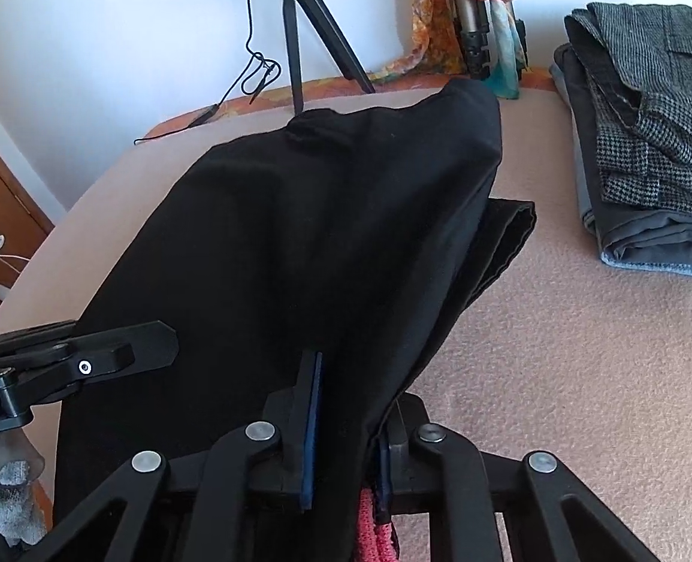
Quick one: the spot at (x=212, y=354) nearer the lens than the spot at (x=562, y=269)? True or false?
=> True.
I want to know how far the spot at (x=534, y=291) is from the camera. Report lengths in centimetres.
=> 18.4
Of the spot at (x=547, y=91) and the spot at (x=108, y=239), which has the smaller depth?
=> spot at (x=547, y=91)
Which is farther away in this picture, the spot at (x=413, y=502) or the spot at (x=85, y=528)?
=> spot at (x=413, y=502)
